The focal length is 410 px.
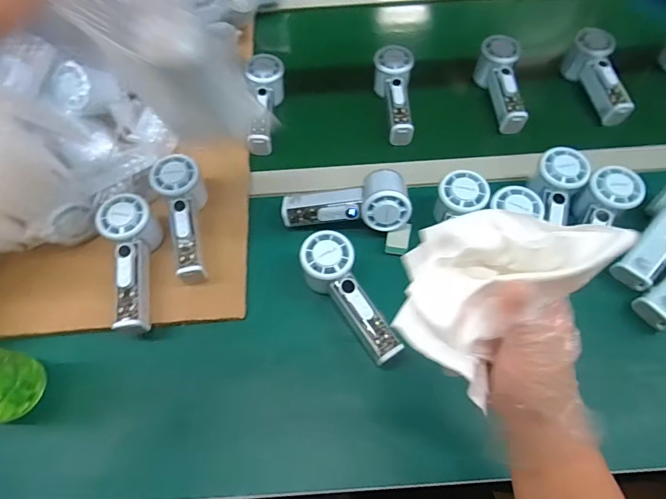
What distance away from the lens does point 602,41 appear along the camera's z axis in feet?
1.99

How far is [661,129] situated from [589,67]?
0.611 ft

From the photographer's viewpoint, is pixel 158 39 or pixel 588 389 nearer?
pixel 588 389

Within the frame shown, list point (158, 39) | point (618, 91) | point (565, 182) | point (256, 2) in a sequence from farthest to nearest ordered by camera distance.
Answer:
point (256, 2) → point (158, 39) → point (618, 91) → point (565, 182)

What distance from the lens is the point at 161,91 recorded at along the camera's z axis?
2.248 feet

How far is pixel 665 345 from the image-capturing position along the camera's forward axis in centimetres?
43.4

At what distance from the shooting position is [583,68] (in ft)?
2.05

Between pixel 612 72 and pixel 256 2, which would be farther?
pixel 256 2

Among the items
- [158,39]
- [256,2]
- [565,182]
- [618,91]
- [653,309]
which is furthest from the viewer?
[256,2]

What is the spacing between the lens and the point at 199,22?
65.9cm

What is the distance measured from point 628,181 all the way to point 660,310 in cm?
14.8

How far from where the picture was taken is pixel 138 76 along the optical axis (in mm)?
662

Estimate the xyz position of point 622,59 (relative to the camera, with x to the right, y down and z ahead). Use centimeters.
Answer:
(50.9, -33.6, 72.9)

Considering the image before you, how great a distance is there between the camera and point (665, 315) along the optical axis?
41.8cm

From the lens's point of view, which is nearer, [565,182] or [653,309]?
[653,309]

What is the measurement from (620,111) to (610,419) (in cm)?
40.3

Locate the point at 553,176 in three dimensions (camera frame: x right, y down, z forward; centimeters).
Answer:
(25.9, -8.6, 48.6)

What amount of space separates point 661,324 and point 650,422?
0.10 metres

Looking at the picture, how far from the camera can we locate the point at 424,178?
692 mm

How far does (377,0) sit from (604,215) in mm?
574

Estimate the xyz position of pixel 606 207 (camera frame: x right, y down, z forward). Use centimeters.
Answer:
(31.1, -4.8, 47.0)

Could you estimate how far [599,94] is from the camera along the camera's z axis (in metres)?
0.59
